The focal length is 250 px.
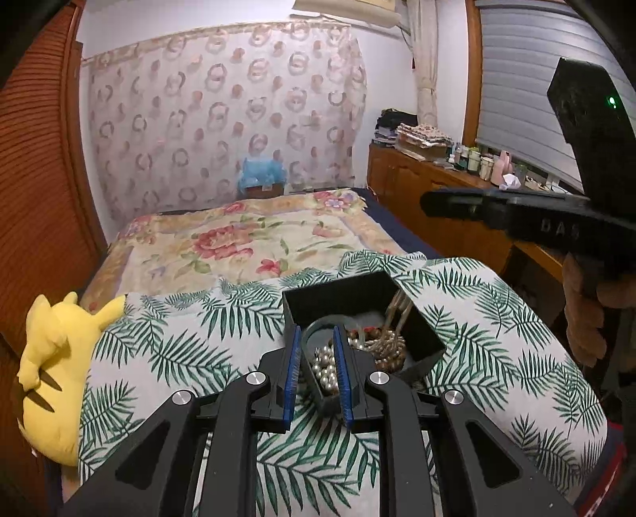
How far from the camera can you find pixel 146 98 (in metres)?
1.133

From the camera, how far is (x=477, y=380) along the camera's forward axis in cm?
22.3

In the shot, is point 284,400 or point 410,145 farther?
point 410,145

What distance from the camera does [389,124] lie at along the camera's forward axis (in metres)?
1.751

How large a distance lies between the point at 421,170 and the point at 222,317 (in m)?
1.661

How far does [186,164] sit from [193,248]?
3.550 feet

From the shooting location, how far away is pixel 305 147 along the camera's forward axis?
1844 mm

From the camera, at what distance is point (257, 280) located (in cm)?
78.4

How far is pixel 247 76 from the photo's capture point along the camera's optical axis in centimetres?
135.8

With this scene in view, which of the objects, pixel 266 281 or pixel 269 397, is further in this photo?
pixel 266 281

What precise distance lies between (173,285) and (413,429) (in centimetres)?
88.1

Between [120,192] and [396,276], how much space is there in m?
2.163

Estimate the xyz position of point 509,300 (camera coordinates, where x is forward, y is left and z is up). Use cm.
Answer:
(32.6, -33.3, -5.2)

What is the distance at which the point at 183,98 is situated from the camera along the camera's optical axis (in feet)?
4.170

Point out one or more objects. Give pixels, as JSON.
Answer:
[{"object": "pale chain", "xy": [398, 314]}]

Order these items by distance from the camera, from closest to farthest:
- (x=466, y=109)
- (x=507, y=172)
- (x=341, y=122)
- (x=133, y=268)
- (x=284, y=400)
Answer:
(x=284, y=400), (x=133, y=268), (x=507, y=172), (x=466, y=109), (x=341, y=122)

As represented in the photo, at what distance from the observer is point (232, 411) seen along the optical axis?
60mm

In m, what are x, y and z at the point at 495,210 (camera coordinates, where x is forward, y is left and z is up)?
(0.100, -0.093, 0.031)
